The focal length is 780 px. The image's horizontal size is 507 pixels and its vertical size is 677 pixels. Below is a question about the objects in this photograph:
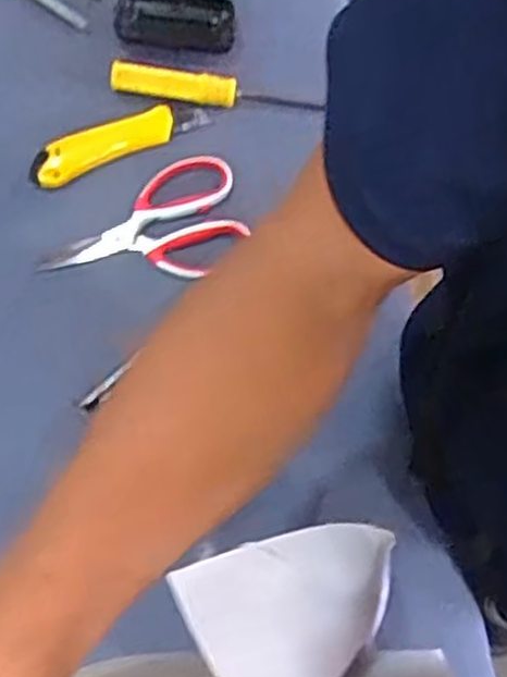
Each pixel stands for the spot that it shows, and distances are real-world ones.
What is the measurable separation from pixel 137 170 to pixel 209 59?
12.6 centimetres

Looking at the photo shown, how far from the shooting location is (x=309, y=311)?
32.5cm

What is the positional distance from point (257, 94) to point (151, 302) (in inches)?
8.52

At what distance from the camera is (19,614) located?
23.9cm

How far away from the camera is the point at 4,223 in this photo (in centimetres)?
71.8

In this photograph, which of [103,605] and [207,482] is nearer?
[103,605]

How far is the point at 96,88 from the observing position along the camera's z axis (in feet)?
2.42

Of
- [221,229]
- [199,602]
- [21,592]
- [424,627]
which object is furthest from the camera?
[221,229]

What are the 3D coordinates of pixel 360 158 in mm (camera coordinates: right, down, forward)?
(42, -70, 312)

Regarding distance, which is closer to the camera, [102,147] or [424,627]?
[424,627]

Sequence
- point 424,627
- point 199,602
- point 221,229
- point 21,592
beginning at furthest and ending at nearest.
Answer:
point 221,229, point 424,627, point 199,602, point 21,592

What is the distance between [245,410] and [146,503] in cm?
5.5

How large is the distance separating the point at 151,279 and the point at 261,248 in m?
0.37

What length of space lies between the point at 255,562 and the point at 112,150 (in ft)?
1.66

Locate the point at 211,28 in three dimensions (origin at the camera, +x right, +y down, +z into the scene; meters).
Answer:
(-0.039, -0.287, 0.748)

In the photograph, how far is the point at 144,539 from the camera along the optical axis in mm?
276

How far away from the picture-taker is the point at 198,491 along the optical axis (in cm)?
29.3

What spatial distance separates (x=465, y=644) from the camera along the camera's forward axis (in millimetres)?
625

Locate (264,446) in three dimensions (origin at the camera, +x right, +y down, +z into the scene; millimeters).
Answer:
(5, 44, 313)

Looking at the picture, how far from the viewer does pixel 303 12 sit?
0.76 meters

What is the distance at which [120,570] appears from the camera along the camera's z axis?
0.27 meters

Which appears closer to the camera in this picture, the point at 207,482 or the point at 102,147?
the point at 207,482

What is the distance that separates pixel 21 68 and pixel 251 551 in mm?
572
